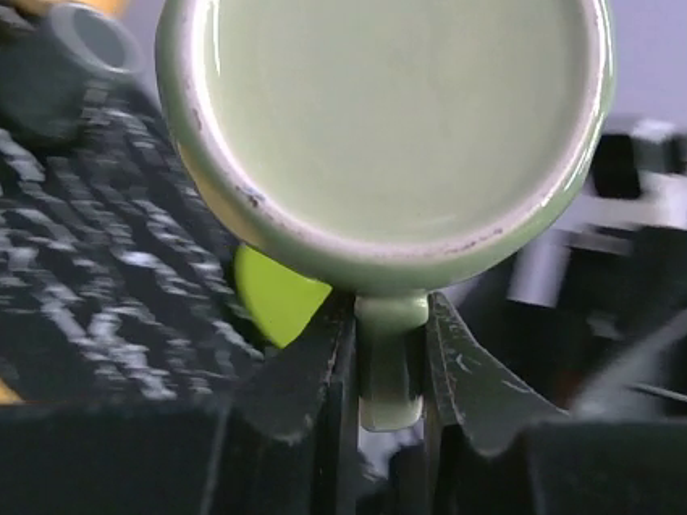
In the camera view, which way is the handle at (391, 323) from the dark grey mug at (54, 75): left or right?

Right

If the robot picked up the handle at (391, 323) and carried it over to the dark grey mug at (54, 75), would it move up or down in the image?

Up

When the handle at (391, 323) is the comparison point, does the dark grey mug at (54, 75) sit closer to the camera or farther from it?

Farther

